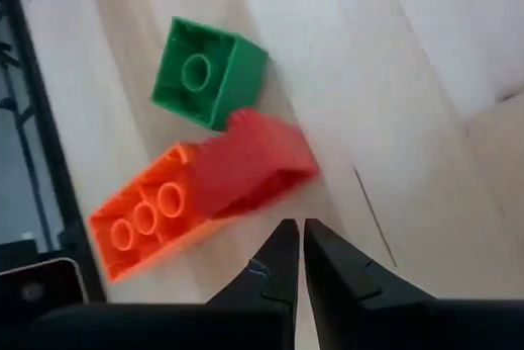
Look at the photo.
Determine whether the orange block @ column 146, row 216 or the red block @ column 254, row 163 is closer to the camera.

The red block.

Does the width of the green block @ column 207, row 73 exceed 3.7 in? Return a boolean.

False

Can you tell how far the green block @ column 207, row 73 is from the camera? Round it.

5 in.

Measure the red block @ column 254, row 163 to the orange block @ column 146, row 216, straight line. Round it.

2 in.

